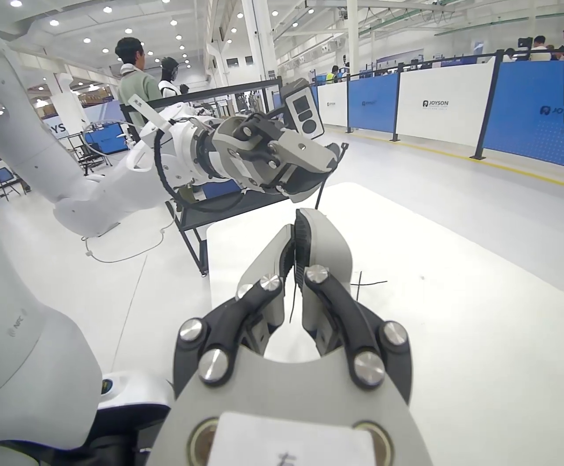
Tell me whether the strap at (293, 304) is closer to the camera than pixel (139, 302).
Yes.
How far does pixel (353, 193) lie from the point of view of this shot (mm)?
776 mm.
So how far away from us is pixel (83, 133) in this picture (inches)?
159.8 in.
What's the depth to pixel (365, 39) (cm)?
465.0 cm.
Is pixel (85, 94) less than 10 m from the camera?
Yes.
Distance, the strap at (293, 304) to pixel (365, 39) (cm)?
638.5 cm.
